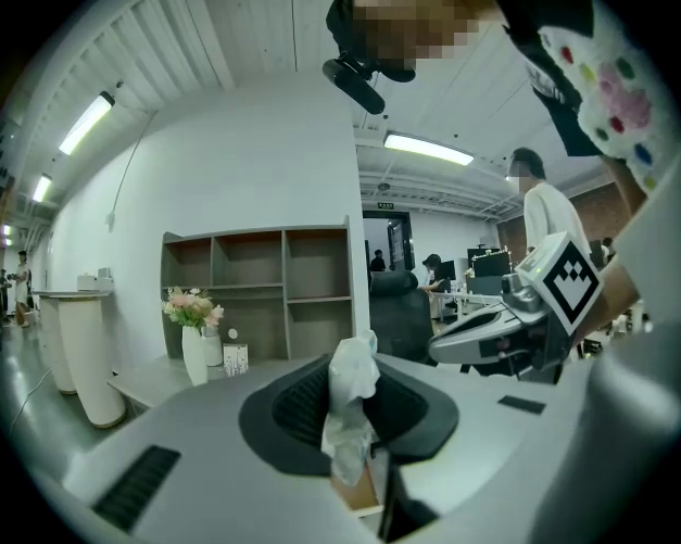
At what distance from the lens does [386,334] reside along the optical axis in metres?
0.945

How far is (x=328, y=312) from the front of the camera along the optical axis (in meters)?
0.714

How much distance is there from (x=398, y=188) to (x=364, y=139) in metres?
1.492

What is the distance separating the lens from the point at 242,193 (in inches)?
28.16

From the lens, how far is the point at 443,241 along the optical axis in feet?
10.959

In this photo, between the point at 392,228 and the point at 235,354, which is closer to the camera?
the point at 235,354

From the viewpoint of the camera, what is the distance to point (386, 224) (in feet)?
11.730

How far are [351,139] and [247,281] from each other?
3.115 feet

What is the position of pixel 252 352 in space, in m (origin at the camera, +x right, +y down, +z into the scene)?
(-0.407, 0.371, 0.661)

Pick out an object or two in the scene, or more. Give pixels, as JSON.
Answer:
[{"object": "tissue", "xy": [349, 406]}]

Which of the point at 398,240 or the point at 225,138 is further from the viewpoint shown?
the point at 398,240

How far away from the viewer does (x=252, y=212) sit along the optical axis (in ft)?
2.344

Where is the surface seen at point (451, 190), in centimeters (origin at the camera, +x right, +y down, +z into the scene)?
(207.4, -153.7, 253.5)

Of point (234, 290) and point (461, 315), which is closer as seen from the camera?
point (234, 290)

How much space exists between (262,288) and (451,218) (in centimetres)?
429.9

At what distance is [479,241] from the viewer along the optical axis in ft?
11.311

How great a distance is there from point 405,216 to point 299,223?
3.254m

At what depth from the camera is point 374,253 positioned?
3.495 meters
